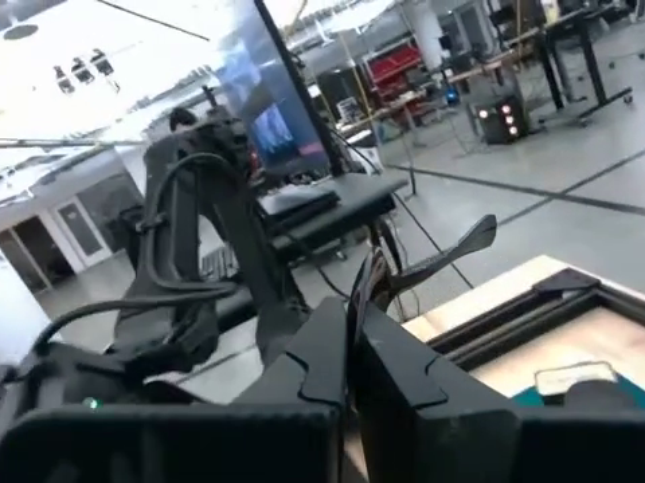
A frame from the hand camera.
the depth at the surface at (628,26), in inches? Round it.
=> approx. 209 inches
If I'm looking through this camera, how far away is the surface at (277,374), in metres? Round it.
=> approx. 0.07 metres
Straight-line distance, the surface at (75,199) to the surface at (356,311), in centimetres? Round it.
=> approx. 446 centimetres
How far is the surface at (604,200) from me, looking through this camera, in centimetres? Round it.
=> approx. 266 centimetres
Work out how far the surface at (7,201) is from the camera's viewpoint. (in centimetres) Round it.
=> approx. 373 centimetres
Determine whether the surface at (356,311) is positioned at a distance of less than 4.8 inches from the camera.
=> yep
